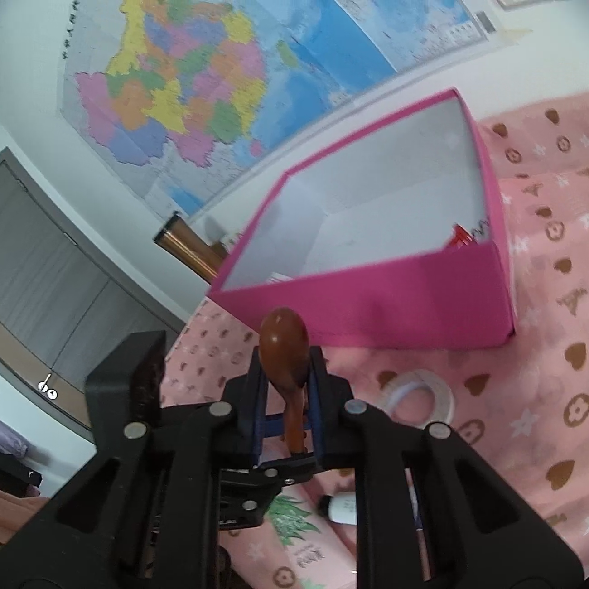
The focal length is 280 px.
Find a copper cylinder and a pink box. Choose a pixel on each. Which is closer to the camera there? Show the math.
Copper cylinder: at (177, 238), depth ≈ 56.5 cm
Pink box: at (348, 240), depth ≈ 37.2 cm
Compare the depths: 37.2 < 56.5
Closer to the camera: pink box
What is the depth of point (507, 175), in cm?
22.8
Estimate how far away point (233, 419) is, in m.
0.074
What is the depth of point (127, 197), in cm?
79.1
